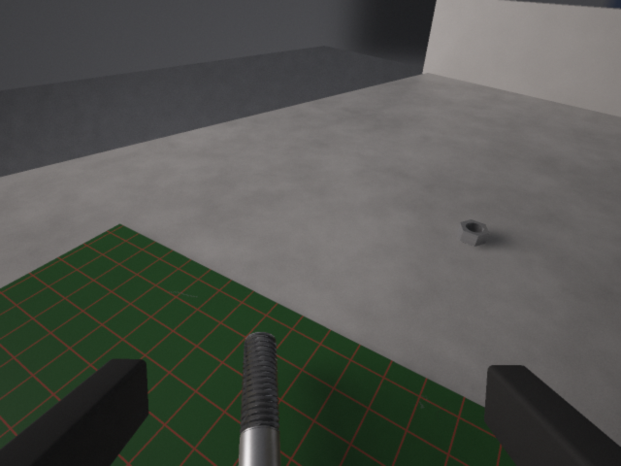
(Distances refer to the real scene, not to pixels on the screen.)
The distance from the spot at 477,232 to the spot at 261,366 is 20 cm.
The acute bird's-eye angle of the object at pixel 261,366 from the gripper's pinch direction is 83 deg.
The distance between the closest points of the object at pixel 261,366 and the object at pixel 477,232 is 17 cm.
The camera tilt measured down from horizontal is 37 deg.
